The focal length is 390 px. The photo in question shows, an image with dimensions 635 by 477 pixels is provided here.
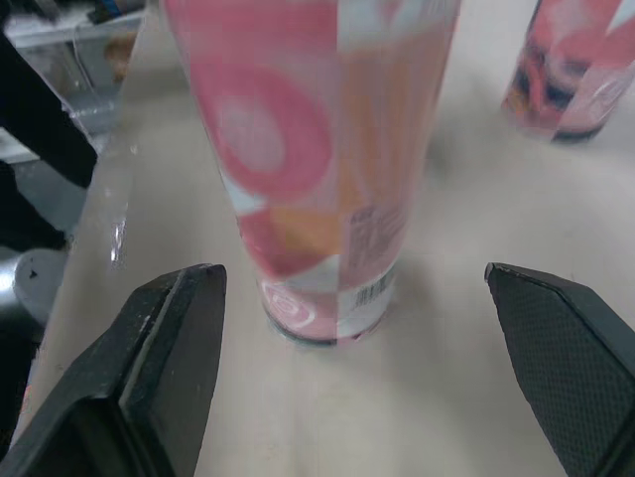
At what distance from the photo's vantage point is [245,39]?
69 mm

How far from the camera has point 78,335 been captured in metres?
0.180

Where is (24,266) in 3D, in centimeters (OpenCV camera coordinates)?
(-27.2, 2.4, 35.2)

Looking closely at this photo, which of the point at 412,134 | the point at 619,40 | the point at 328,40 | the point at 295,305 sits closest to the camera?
the point at 328,40

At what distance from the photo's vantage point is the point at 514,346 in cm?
8.9

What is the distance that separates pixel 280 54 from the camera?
0.069 meters

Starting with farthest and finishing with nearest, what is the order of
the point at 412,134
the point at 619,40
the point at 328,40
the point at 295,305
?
1. the point at 619,40
2. the point at 295,305
3. the point at 412,134
4. the point at 328,40

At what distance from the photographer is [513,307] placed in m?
0.089

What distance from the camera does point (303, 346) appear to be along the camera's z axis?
17.1 centimetres

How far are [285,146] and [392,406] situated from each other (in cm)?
11.7

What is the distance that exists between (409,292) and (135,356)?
0.473ft

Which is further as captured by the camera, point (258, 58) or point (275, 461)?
point (275, 461)

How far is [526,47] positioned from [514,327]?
21.6cm

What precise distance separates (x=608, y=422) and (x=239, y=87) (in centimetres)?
8.7

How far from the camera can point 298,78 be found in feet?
0.236

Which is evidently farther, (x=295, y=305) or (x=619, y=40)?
(x=619, y=40)

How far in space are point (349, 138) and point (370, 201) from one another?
0.071 feet

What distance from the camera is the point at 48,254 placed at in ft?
1.253

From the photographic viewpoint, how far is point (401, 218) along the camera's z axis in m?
0.116

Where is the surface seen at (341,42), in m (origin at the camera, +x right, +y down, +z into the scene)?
(0.004, -0.034, 0.067)

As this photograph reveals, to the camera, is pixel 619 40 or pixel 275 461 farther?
pixel 619 40

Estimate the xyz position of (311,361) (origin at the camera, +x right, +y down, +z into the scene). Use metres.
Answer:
(-0.003, 0.052, 0.167)

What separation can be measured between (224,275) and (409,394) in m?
0.101
